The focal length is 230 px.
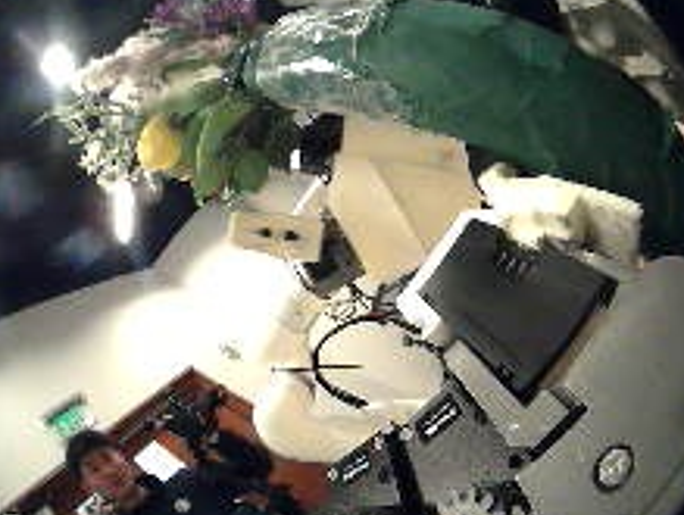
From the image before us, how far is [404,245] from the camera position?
14.5cm

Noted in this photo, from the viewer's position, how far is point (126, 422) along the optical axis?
83.5 cm

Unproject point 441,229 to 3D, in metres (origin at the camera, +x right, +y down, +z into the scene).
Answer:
(0.064, -0.018, 0.147)

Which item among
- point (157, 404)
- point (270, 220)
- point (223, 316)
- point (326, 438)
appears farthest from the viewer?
point (223, 316)

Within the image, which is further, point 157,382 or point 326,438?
point 157,382

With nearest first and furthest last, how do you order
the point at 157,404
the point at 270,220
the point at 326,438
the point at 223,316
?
the point at 270,220, the point at 326,438, the point at 157,404, the point at 223,316

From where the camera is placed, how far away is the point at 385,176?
14.6cm

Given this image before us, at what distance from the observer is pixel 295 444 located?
32.6 cm

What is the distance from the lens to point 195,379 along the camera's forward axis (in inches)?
56.55

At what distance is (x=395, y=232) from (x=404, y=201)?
21 millimetres

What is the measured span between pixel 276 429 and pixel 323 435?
0.082m

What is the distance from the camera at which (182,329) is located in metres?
1.765

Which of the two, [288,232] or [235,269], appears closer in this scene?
[288,232]

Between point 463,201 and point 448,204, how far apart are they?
1.4cm

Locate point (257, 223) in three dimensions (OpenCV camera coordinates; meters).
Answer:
(-0.051, -0.022, 0.137)

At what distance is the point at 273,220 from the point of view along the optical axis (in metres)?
0.138

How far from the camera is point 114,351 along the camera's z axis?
128.9 centimetres

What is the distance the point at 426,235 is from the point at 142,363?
2.151 metres

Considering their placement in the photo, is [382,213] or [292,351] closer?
[382,213]

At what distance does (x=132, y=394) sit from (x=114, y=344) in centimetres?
56.3

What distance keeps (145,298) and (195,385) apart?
1197mm

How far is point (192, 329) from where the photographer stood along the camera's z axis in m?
1.805

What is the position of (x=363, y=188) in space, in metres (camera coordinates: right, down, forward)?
(0.014, -0.043, 0.146)
